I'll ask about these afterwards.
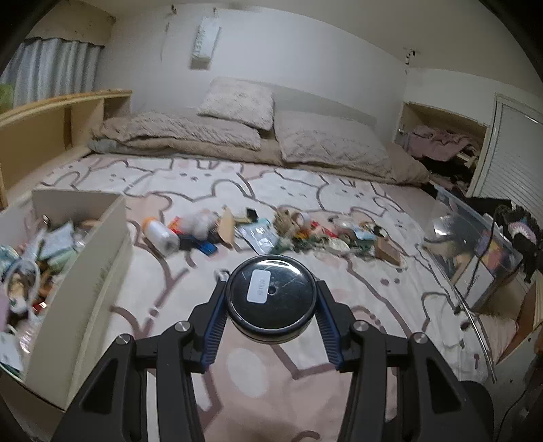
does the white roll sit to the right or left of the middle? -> left
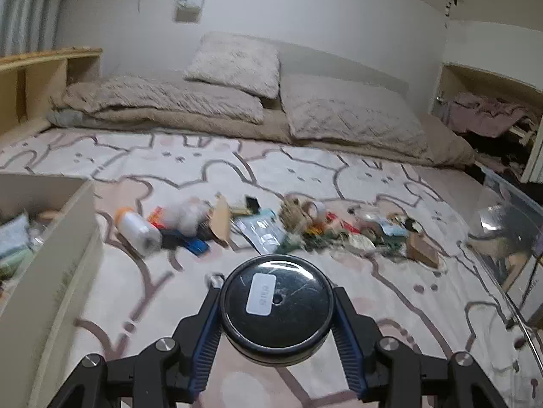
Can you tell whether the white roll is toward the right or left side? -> left
